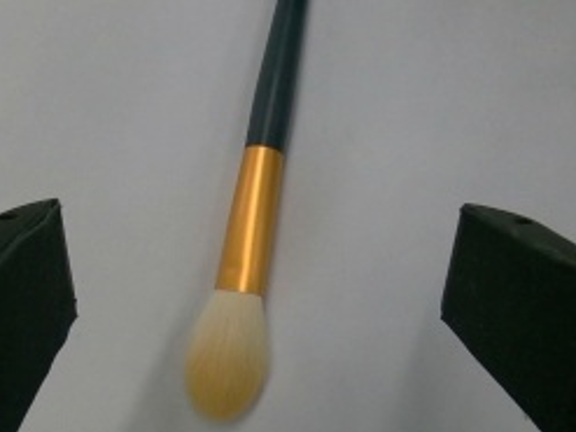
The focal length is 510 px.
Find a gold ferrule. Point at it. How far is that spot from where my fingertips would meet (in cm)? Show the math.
Where the fingertips would meet: at (253, 258), depth ~ 10.8 cm
Gold ferrule: at (243, 274), depth ~ 15.2 cm
Forward = object depth - fingertip depth = 15.2 - 10.8 = 4.4 cm
Right of the fingertips ~ -0.1 cm
Down from the fingertips ~ 0.3 cm
Distance = sqrt(forward**2 + right**2 + down**2) = sqrt(4.4**2 + (-0.1)**2 + 0.3**2) = 4.4 cm
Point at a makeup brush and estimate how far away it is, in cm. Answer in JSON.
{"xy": [229, 346], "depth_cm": 14.3}
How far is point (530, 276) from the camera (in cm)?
8.3
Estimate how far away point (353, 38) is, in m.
0.18
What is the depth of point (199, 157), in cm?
17.1
